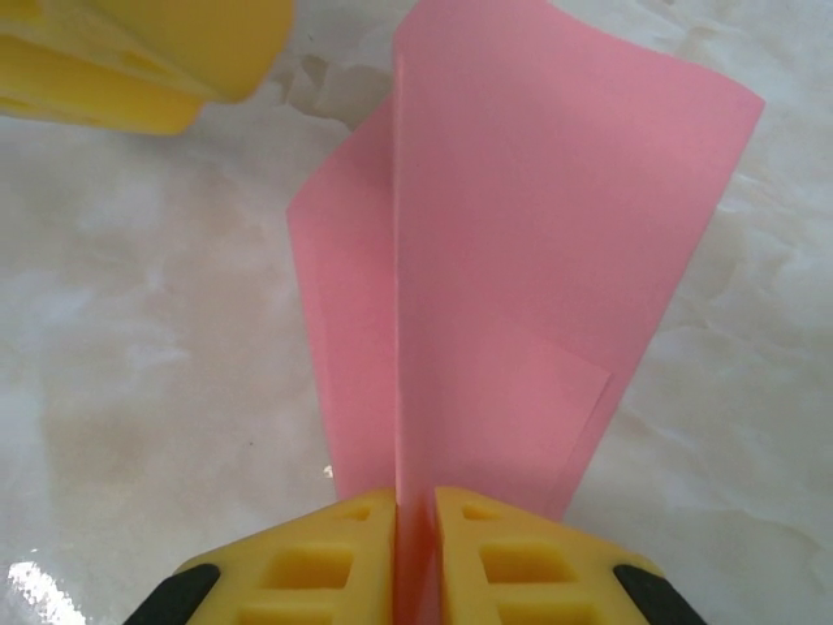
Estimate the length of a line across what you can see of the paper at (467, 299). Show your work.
Actual size: about 9.3 cm
Endpoints: (291, 211), (629, 380)
Size in the image = sqrt((629 - 291)^2 + (380 - 211)^2) = 378 px
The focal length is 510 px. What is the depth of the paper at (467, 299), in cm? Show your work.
Distance from the camera = focal length * actual size / size in the image = 510 * 9.3 / 378 = 12.5 cm
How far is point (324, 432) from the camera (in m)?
0.111
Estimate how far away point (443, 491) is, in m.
0.087
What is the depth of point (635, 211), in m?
0.132
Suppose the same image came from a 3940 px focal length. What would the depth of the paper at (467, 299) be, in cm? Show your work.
Distance from the camera = focal length * actual size / size in the image = 3940 * 9.3 / 378 = 96.9 cm
